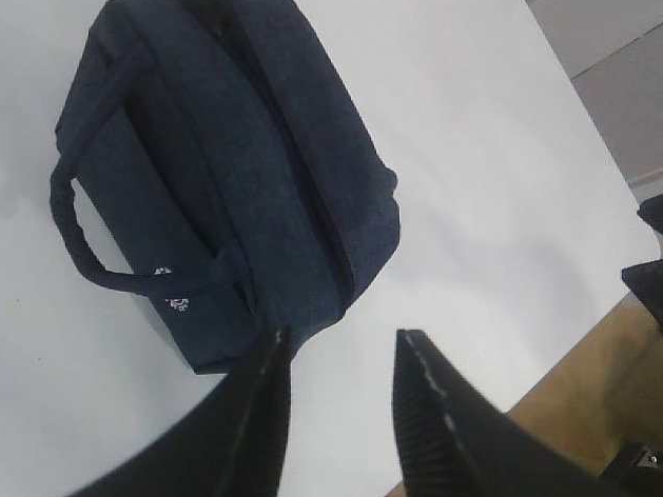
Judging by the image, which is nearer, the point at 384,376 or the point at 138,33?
the point at 138,33

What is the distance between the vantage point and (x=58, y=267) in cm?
39.9

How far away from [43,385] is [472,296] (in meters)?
0.415

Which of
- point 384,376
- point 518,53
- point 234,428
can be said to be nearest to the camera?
point 234,428

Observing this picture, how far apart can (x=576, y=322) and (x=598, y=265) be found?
3.74 inches

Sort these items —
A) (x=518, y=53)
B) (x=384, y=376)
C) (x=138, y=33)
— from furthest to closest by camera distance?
1. (x=518, y=53)
2. (x=384, y=376)
3. (x=138, y=33)

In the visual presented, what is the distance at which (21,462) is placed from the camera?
0.364 meters

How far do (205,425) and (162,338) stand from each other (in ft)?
1.193

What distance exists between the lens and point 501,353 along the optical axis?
575 millimetres

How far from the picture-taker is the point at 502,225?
621 mm

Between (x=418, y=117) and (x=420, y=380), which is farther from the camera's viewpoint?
(x=418, y=117)

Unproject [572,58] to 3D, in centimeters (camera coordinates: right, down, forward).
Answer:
(38.9, -30.7, 83.1)

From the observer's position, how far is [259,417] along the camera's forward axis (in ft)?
0.283

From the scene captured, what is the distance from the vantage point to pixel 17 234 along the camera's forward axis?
392 millimetres

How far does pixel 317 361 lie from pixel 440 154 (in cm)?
28.4

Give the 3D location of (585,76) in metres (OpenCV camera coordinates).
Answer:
(0.416, -0.283, 0.847)

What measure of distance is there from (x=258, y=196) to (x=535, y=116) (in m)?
0.547

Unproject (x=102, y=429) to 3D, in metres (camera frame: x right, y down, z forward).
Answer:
(-0.168, 0.132, 0.389)

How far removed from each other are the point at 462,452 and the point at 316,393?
1.353ft

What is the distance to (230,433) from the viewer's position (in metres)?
0.078

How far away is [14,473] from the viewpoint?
1.182 ft

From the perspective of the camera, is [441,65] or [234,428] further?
[441,65]

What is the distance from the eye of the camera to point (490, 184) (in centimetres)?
62.9
